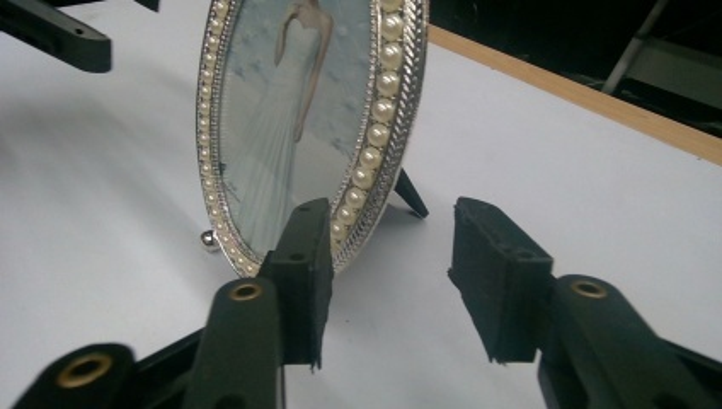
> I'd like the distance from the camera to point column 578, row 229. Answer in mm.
247 mm
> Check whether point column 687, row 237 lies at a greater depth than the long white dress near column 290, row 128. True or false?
true
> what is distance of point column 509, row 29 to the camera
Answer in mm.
1639 mm
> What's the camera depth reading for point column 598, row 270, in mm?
225 mm
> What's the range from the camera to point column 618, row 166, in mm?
301 mm
